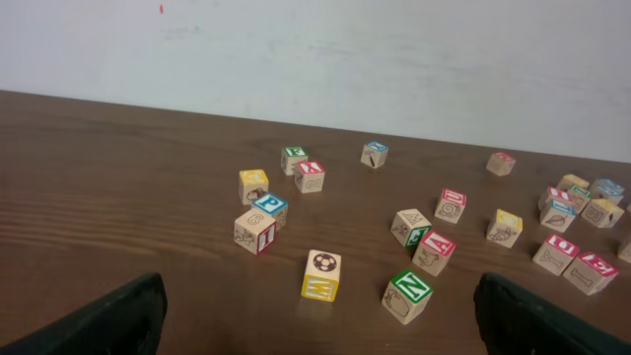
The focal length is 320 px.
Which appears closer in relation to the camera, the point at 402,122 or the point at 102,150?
the point at 102,150

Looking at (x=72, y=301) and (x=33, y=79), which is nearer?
(x=72, y=301)

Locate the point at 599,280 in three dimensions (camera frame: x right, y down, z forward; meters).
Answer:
(0.294, 0.107, 0.330)

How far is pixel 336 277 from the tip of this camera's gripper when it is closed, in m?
0.186

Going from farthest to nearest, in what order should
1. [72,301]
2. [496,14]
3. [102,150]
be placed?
[496,14], [102,150], [72,301]

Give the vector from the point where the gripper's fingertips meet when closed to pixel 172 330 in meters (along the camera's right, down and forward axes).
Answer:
(-0.110, 0.084, 0.149)

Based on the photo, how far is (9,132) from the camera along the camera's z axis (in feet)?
1.447

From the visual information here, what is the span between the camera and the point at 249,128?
567 millimetres

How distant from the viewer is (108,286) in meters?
0.267

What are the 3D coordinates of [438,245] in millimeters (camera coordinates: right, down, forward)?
(125, 69, 329)

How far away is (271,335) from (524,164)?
59.4cm

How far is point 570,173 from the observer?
0.617 m

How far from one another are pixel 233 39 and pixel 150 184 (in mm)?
285

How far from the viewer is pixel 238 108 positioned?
1.951 feet

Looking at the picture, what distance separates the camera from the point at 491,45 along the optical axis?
0.563 metres

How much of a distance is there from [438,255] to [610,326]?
17.9 cm

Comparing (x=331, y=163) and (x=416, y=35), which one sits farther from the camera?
(x=416, y=35)

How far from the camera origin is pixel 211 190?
39.8 centimetres

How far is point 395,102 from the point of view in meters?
0.606

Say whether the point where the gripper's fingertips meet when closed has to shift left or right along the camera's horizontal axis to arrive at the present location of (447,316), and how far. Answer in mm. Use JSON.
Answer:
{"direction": "right", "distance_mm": 121}

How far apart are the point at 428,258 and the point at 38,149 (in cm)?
50.6

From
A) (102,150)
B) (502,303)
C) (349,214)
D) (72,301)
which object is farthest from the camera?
(102,150)

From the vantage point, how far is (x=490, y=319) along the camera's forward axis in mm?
84

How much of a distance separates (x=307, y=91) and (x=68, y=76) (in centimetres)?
41.3

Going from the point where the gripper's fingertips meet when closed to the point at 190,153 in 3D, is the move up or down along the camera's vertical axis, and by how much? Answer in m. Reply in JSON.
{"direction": "up", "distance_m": 0.070}

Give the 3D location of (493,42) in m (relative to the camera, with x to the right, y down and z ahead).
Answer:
(0.311, -0.238, 0.560)

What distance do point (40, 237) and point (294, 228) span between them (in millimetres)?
243
